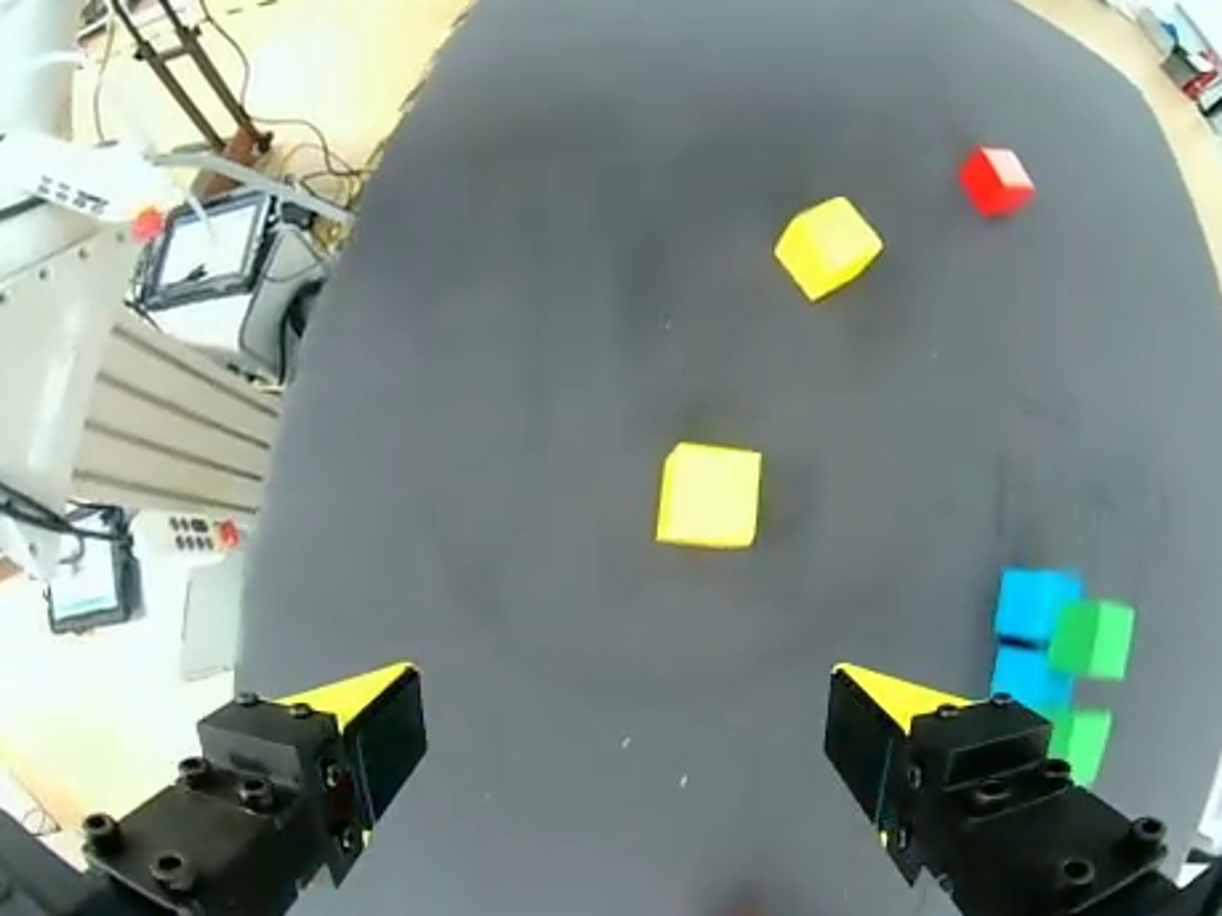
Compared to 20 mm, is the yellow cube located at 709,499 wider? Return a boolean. true
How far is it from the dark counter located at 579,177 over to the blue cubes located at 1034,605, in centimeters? 28.2 cm
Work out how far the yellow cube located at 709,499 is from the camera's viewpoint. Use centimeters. 18.5 cm
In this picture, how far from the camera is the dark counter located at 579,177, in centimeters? 23.3 cm
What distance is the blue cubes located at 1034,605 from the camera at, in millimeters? 200 mm
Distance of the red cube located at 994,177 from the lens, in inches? 9.3 in
